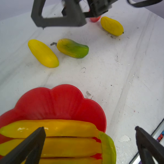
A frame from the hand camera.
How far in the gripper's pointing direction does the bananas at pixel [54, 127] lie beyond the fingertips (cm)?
7.7cm

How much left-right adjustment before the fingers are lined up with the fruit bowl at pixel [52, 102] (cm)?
9.9cm to the left

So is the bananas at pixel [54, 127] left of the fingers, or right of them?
left

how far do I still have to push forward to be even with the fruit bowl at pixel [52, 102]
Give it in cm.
13.5cm

